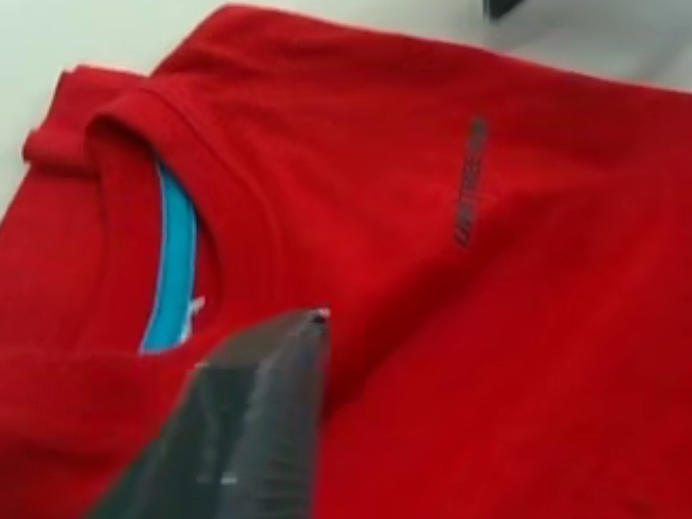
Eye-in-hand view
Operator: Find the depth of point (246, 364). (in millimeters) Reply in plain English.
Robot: Somewhere near 77 mm.
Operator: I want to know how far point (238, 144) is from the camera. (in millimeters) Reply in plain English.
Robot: Looks like 268 mm.
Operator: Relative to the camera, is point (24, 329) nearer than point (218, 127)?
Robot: Yes
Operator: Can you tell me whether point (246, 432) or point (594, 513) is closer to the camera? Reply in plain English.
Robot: Point (246, 432) is nearer the lens.
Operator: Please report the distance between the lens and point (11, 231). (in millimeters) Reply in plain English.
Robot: That's 254 mm.
